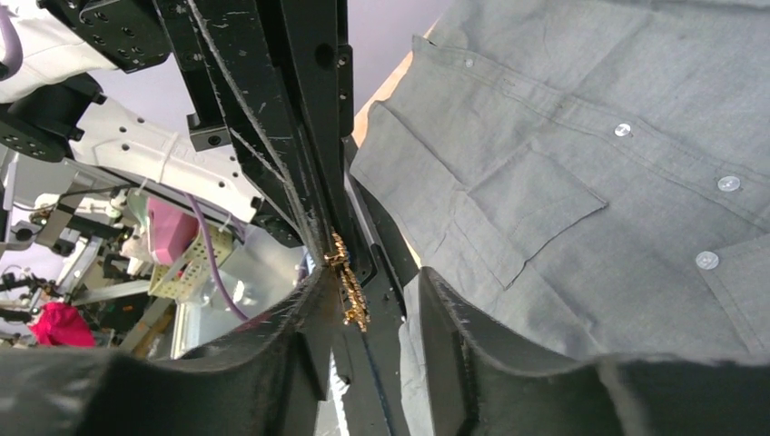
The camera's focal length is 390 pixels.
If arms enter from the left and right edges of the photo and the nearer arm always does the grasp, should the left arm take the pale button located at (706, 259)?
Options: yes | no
no
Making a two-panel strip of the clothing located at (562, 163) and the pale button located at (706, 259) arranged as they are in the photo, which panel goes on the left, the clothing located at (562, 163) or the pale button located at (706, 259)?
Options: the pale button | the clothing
the clothing
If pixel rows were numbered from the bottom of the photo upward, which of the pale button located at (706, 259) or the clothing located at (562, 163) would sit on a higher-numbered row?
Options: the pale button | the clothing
the clothing
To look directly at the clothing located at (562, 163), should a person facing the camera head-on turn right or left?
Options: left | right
left
